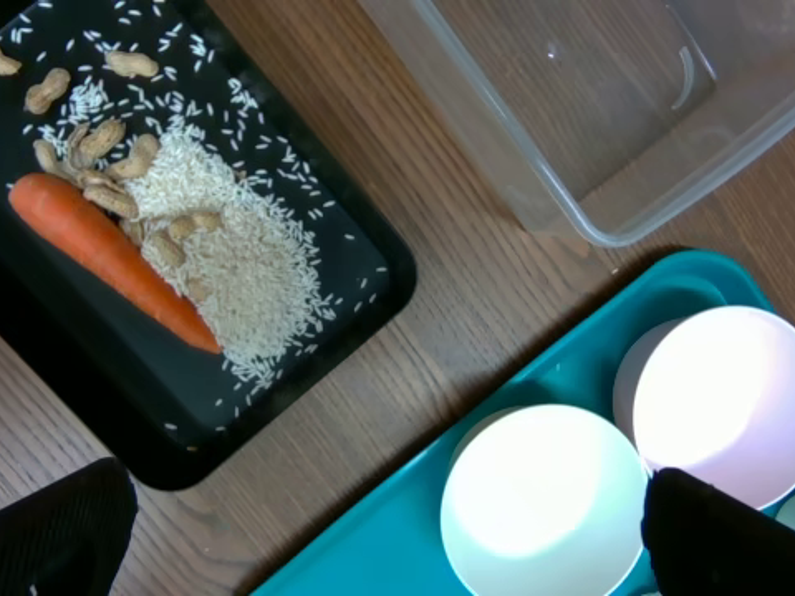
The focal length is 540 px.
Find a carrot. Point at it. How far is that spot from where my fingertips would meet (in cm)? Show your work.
Where the fingertips would meet: at (385, 489), depth ≈ 9.5 cm
Carrot: at (63, 217), depth ≈ 27.8 cm
Ahead = object depth - fingertip depth = 27.8 - 9.5 = 18.3 cm
Right of the fingertips ≈ -17.0 cm
Down from the fingertips ≈ -7.6 cm
Total distance = √(ahead² + right² + down²) = √(18.3² + (-17.0)² + (-7.6)²) = 26.1 cm
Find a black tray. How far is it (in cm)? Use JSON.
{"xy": [144, 388], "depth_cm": 31.1}
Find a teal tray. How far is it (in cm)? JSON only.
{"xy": [376, 555], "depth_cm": 33.0}
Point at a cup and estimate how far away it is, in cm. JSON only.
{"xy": [722, 398], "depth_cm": 33.3}
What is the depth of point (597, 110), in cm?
33.3
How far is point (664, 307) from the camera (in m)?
0.341
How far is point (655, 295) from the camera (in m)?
0.339
